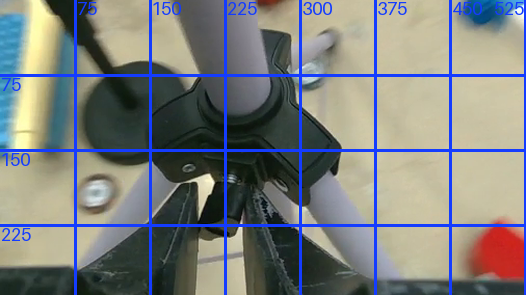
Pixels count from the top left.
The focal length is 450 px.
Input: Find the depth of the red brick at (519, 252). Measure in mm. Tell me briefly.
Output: About 300 mm.
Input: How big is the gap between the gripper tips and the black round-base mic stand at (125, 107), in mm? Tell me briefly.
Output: Around 308 mm to the black round-base mic stand at (125, 107).
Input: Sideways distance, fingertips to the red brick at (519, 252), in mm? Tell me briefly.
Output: Close to 200 mm right.
